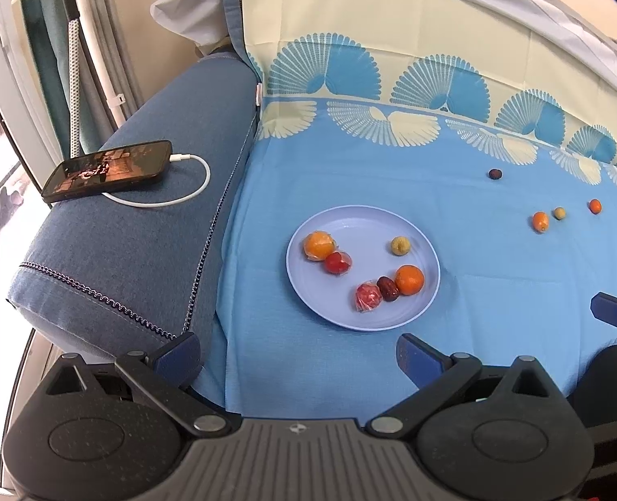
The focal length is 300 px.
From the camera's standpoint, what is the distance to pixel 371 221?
1.437 feet

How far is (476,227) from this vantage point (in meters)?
0.447

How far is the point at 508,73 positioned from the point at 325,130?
1.711 feet

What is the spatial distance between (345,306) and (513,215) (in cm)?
38.1

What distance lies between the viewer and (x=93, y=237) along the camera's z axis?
0.230 metres

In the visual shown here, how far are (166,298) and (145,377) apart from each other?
0.696 ft

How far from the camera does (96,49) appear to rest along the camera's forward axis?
0.479m

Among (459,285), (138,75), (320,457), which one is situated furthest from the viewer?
(138,75)

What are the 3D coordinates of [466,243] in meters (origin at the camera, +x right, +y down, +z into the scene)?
(0.247, -0.013, 0.426)

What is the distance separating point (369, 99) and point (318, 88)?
126 millimetres

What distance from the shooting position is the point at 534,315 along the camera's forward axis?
1.109ft

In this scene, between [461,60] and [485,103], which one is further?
[485,103]

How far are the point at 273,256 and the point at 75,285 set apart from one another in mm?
257

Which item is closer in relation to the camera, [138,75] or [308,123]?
[308,123]

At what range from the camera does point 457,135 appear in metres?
0.626

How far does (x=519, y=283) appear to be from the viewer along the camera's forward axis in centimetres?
37.4

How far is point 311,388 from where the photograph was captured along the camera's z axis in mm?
297

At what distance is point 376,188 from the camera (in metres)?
0.508

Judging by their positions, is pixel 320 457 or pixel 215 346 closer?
pixel 320 457

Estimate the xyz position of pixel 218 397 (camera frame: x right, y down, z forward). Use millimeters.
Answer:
(-95, 155, 281)

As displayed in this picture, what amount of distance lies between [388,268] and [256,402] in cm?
23.6

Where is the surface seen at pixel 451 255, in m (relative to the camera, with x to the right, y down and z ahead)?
(0.210, 0.006, 0.408)

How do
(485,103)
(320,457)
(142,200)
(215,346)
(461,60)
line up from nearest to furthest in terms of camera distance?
(320,457), (142,200), (215,346), (461,60), (485,103)
